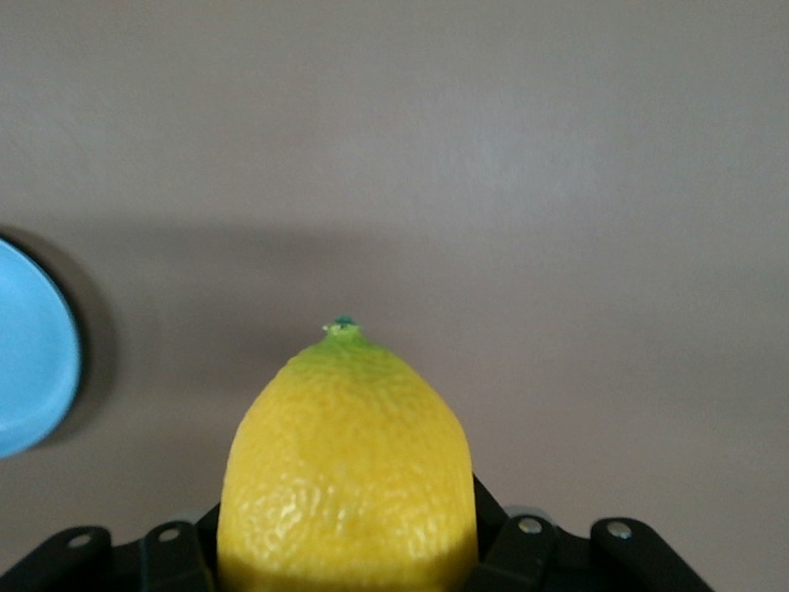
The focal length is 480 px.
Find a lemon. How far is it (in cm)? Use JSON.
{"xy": [349, 486], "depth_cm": 9.0}
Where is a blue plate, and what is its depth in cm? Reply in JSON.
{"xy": [40, 333], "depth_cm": 38.1}
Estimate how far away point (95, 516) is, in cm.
42.6
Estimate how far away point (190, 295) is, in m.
0.387
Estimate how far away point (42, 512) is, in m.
0.425
